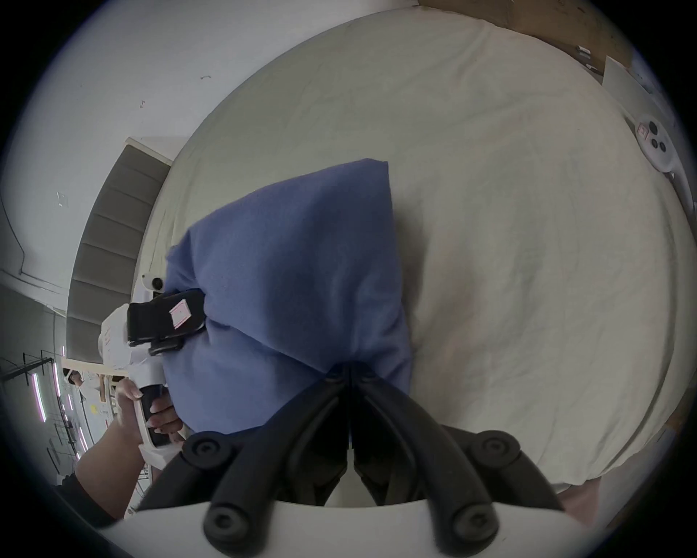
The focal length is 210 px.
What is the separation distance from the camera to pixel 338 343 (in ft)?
0.328

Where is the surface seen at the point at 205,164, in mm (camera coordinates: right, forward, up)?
(-279, 298, 226)

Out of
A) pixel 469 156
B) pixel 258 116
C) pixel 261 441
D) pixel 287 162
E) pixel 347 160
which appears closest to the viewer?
pixel 261 441

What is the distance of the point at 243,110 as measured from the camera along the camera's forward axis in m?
0.305

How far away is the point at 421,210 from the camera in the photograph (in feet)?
0.344

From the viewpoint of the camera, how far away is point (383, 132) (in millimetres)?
124

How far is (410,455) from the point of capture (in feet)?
0.142

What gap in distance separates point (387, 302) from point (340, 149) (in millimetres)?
120

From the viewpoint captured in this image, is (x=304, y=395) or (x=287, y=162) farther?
(x=287, y=162)

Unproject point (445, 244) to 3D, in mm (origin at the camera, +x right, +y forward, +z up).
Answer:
(51, 98, 18)

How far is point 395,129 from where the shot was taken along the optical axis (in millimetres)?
120

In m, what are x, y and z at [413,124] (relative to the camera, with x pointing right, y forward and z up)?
(0.047, 0.115, 0.111)

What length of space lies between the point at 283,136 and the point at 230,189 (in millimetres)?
87

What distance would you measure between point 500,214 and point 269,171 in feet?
0.622

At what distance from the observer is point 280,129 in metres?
0.188

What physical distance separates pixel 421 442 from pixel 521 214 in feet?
0.364

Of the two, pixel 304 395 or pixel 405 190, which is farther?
pixel 405 190

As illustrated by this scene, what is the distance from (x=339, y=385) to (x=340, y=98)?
24.5 centimetres

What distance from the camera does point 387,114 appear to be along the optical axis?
0.416 ft

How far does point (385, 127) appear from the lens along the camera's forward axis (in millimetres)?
125

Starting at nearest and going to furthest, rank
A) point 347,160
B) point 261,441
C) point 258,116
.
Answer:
point 261,441, point 347,160, point 258,116

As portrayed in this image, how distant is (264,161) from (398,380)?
224mm

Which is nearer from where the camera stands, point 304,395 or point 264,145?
point 304,395
